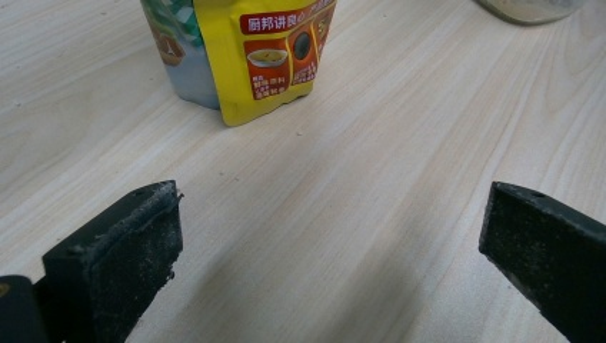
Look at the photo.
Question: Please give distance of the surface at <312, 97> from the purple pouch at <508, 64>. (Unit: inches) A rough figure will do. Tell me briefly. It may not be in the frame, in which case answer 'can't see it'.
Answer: can't see it

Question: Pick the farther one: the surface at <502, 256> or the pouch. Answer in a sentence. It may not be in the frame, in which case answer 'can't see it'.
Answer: Between the surface at <502, 256> and the pouch, the object deeper in the scene is the pouch.

